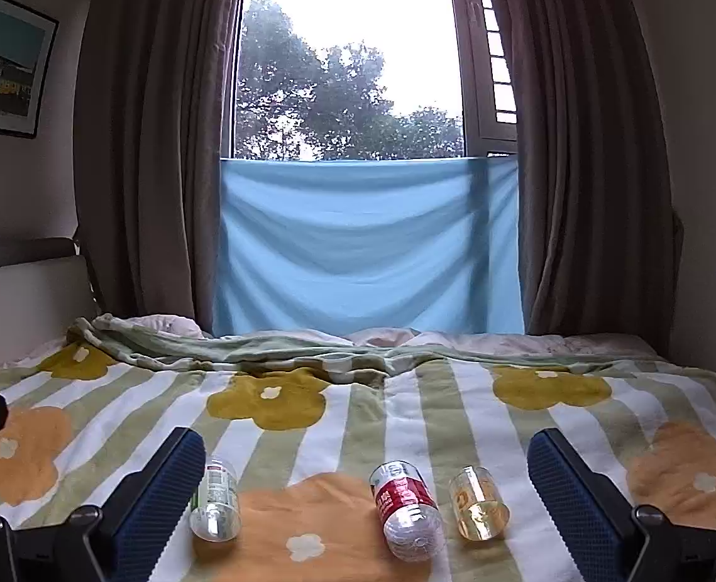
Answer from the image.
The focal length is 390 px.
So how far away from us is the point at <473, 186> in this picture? approx. 1273 mm
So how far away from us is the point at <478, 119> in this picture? approx. 1238 mm
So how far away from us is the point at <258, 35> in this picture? approx. 1243 mm
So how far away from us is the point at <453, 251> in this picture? approx. 1306 mm
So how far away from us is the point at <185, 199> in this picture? approx. 1144 mm
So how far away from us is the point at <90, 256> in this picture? approx. 1158 mm
